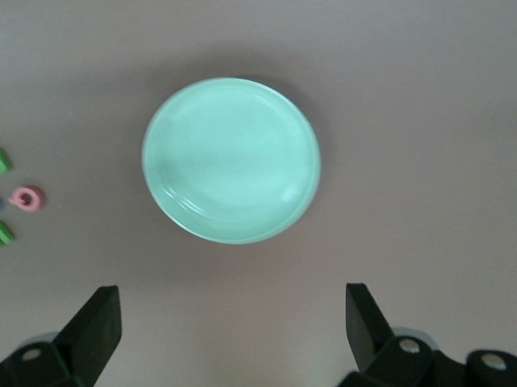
Query: Break down the path from the hand to the mint green plate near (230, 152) into its three gripper-frame parts. Measure in centimetres. Answer in JSON. Count right and up and forward as positive.
Result: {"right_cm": -1.9, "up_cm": 2.5, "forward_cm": 29.2}
